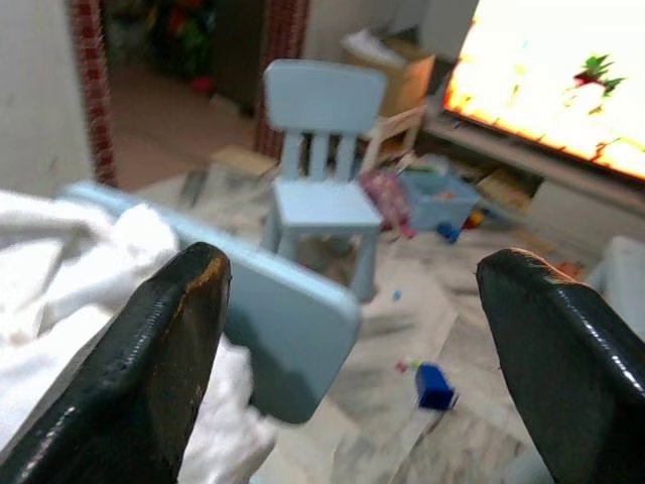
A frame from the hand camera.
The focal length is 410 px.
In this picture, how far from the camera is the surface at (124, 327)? 6.3 cm
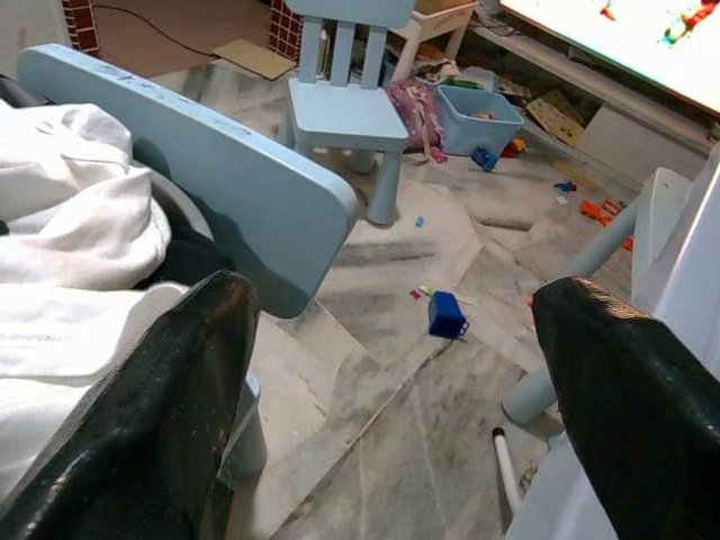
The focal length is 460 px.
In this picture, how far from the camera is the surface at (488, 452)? 98.3 cm
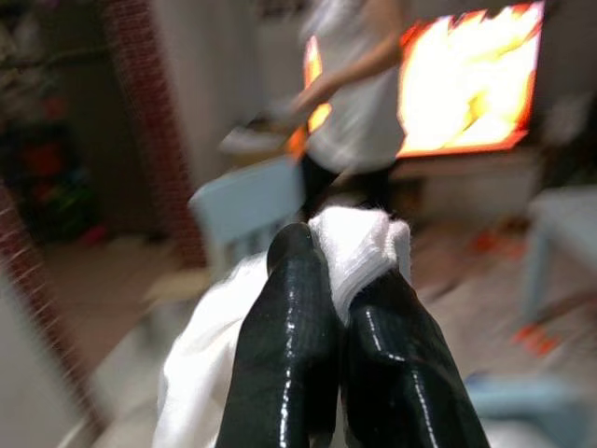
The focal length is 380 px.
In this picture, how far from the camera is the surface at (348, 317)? 6.2 cm
